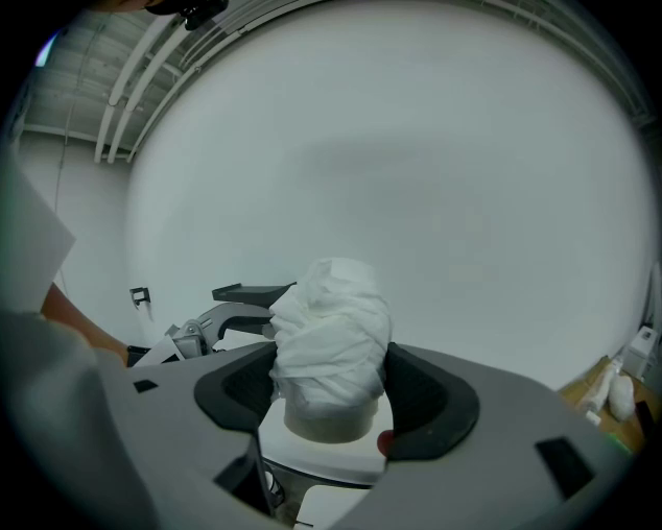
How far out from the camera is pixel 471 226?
231mm

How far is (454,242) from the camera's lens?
0.242 meters

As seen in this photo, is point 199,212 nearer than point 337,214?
No

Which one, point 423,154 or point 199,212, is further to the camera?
point 199,212

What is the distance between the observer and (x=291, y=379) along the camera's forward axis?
0.273 ft

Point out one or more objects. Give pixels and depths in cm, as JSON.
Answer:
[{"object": "roll", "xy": [333, 341], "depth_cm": 8.5}]

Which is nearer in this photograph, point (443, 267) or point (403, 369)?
point (403, 369)

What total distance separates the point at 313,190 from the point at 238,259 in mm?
248

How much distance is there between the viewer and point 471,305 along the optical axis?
0.785 feet

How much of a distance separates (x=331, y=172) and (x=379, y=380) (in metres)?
0.334

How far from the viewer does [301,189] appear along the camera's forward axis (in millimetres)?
310

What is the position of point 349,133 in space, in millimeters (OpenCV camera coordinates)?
(38, -279, 275)

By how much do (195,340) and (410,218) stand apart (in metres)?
0.354

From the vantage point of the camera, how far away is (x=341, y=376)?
0.265 ft

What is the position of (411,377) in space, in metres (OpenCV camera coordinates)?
(0.043, 0.060, 0.068)

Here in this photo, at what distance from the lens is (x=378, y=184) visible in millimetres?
271

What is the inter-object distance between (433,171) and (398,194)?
0.286 feet

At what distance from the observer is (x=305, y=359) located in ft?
0.277
